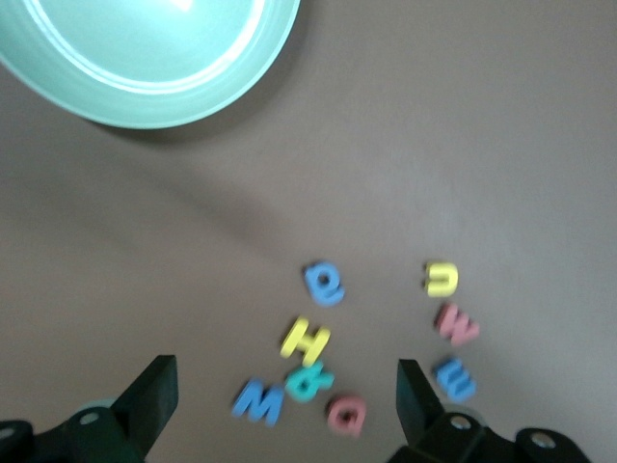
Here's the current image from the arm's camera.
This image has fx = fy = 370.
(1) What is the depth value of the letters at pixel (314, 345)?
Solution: 29.7 cm
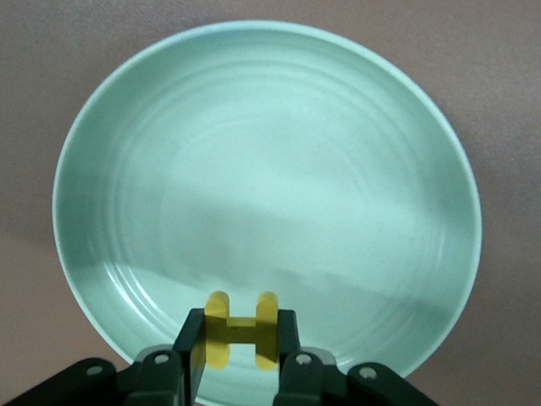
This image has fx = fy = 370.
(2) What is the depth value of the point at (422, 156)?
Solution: 16.4 cm
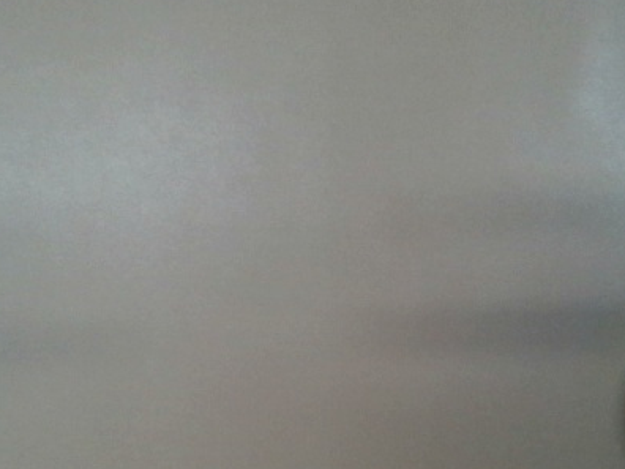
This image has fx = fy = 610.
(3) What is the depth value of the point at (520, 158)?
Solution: 46.6 cm
